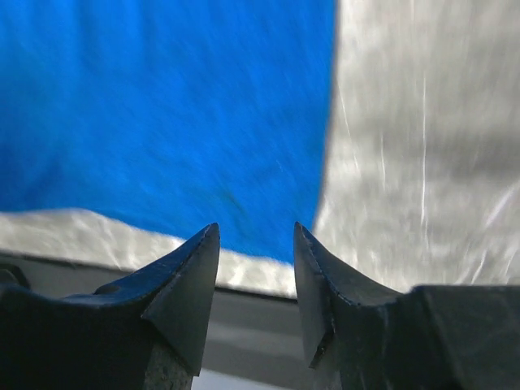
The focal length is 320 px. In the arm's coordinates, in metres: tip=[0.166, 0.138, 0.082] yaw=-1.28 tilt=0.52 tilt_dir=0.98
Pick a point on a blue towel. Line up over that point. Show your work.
Blue towel: pixel (171, 117)
Where the gripper would land: (298, 171)
Offset right in the image: about -0.091 m
Offset up in the image: about 0.029 m
Image right, in the arm's axes = (cos(yaw), sin(yaw)) = (cos(-1.28), sin(-1.28)) = (0.287, -0.958)
Image up, in the arm's axes = (-sin(yaw), cos(yaw)) = (0.958, 0.287)
Move = offset right * image right + offset up * image up = -0.091 * (0.287, -0.958) + 0.029 * (0.958, 0.287) = (0.002, 0.096) m
Target = tip + move = (0.166, 0.138) + (0.002, 0.096) = (0.168, 0.234) m
Distance to move = sqrt(0.002^2 + 0.096^2) = 0.096 m
Lined up to begin with (within 0.02 m)? 0.096 >= 0.02, so no
